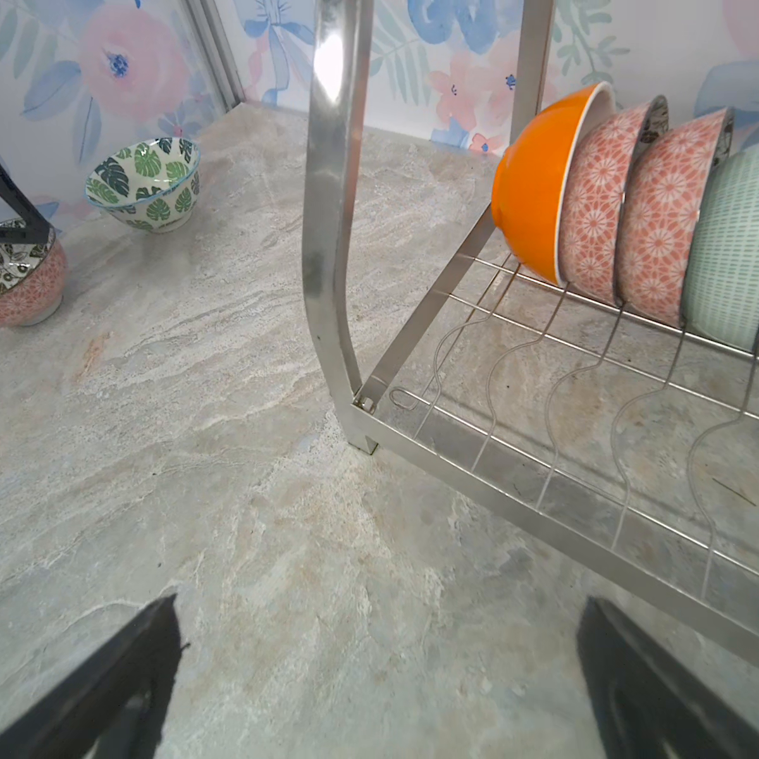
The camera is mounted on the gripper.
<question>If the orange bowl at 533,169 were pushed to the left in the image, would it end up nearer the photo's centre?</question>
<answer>yes</answer>
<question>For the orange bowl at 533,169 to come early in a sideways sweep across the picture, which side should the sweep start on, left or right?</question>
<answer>right</answer>
